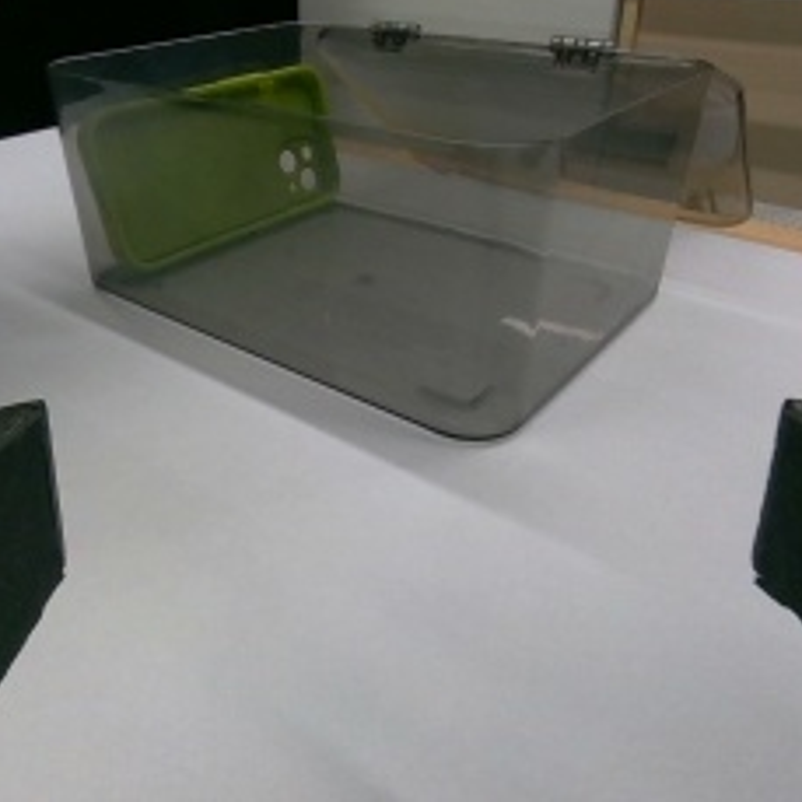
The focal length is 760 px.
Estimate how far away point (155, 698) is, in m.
0.17
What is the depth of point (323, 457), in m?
0.25
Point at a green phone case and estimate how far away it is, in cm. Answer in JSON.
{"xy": [211, 162], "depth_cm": 27.1}
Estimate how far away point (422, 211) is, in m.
0.22
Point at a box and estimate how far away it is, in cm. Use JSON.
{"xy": [383, 197], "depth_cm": 22.8}
